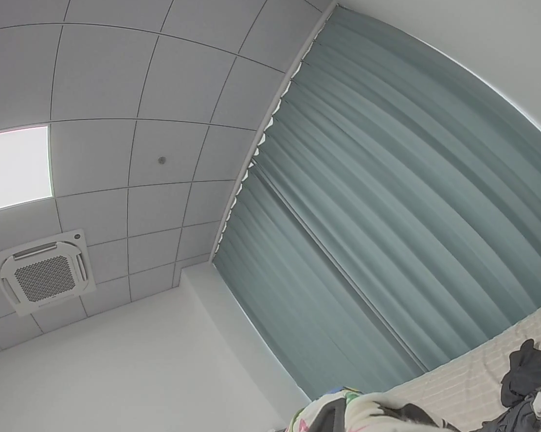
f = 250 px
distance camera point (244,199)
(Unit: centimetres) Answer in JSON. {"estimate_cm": 294.9}
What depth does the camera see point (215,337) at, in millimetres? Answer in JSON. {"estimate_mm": 3010}
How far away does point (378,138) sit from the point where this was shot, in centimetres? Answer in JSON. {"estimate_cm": 167.7}
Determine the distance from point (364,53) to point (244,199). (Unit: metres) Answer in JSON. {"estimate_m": 1.886}
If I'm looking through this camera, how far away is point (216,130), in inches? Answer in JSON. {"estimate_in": 91.7}
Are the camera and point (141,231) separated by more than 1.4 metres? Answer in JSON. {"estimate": true}
